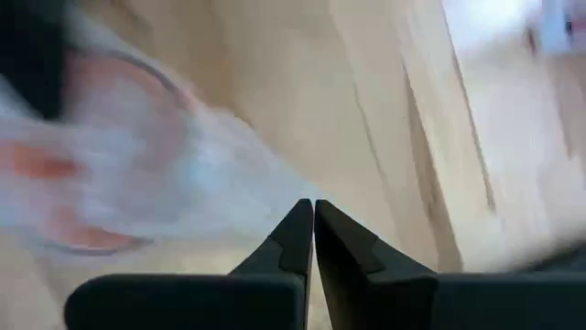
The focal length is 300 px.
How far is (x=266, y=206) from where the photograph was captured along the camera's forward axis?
0.24m

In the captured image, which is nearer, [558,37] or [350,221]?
[350,221]

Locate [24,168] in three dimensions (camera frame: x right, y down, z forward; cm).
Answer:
(-19.2, 0.1, 20.9)

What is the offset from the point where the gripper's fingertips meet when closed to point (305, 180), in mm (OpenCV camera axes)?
(0, -7, 133)

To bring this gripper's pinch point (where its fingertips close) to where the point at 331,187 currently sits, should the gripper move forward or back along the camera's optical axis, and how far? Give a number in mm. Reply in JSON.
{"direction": "forward", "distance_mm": 137}

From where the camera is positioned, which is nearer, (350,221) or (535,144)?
(350,221)

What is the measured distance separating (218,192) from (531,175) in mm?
286

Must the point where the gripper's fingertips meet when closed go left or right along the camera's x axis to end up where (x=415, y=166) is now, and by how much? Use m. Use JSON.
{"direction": "right", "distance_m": 0.095}

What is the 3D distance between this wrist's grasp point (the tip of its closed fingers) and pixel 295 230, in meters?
0.03

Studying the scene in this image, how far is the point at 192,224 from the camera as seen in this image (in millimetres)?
233

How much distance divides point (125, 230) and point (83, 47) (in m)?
0.14

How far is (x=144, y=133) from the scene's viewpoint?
0.22 meters

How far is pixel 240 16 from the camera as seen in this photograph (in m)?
0.22

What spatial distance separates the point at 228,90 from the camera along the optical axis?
22.7cm

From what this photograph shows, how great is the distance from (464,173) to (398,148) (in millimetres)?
69

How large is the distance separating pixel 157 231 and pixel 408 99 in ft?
0.75

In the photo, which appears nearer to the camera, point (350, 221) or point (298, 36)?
point (350, 221)

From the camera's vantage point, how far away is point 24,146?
0.21 metres

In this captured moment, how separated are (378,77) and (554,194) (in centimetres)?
21.0

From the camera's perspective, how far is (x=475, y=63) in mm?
254

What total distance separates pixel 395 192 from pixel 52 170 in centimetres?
26.7

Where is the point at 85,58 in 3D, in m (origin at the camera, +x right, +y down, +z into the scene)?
(-0.148, -0.077, 0.209)

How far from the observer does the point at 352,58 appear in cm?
23.8

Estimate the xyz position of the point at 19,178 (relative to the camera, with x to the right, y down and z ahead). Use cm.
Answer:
(-19.5, 0.9, 21.0)

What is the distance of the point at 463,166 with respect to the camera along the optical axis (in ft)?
0.86
